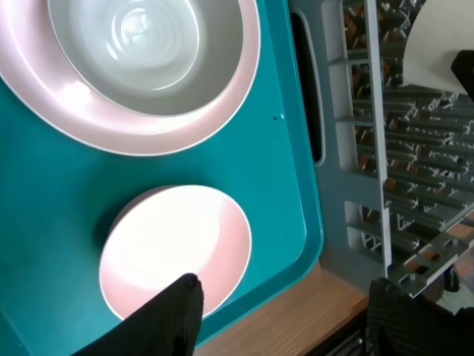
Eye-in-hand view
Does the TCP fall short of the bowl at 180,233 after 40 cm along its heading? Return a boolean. False
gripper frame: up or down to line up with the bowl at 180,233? Down.
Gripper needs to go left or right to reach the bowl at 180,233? Left.
